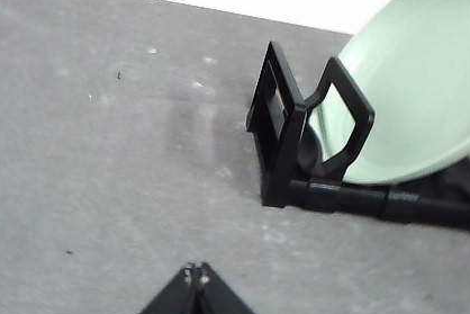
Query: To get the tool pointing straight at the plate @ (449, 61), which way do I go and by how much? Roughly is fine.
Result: Slide 0.18 meters to the right and 0.02 meters up.
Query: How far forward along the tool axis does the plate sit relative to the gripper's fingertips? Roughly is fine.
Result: 0.26 meters or so.
